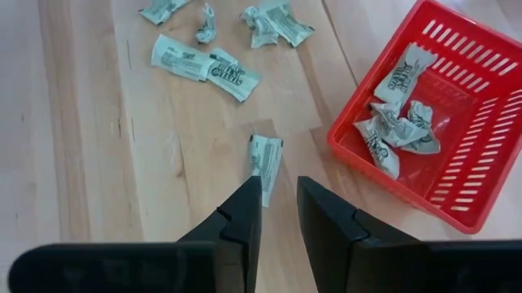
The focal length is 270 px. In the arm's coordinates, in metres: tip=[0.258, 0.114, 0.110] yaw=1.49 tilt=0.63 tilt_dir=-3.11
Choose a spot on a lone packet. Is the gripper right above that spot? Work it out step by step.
Lone packet: pixel (265, 159)
Spot straight below the gripper: (283, 203)
Offset right in the image ≈ -0.015 m
Offset up in the image ≈ 0.039 m
Image right, in the arm's axes = (cos(yaw), sin(yaw)) = (cos(1.49), sin(1.49)) = (0.081, 0.997)
Image up, in the arm's axes = (-sin(yaw), cos(yaw)) = (-0.997, 0.081)
Move = offset right × image right + offset up × image up = -0.015 × (0.081, 0.997) + 0.039 × (-0.997, 0.081) = (-0.040, -0.012) m
New position = tip + move = (0.258, 0.114) + (-0.040, -0.012) = (0.218, 0.102) m
Length of the move = √((-0.040)² + (-0.012)²) = 0.042 m
Lined up (within 0.02 m)? 0.042 ≥ 0.02, so no
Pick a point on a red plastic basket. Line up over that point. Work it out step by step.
Red plastic basket: pixel (457, 176)
Spot straight below the gripper: (283, 203)
Offset right in the image ≈ 0.139 m
Offset up in the image ≈ 0.020 m
Image right, in the arm's axes = (cos(yaw), sin(yaw)) = (cos(1.49), sin(1.49)) = (0.081, 0.997)
Image up, in the arm's axes = (-sin(yaw), cos(yaw)) = (-0.997, 0.081)
Move = offset right × image right + offset up × image up = 0.139 × (0.081, 0.997) + 0.020 × (-0.997, 0.081) = (-0.009, 0.140) m
New position = tip + move = (0.258, 0.114) + (-0.009, 0.140) = (0.249, 0.254) m
Length of the move = √((-0.009)² + 0.140²) = 0.140 m
Lined up to begin with (within 0.02 m)? 0.140 ≥ 0.02, so no
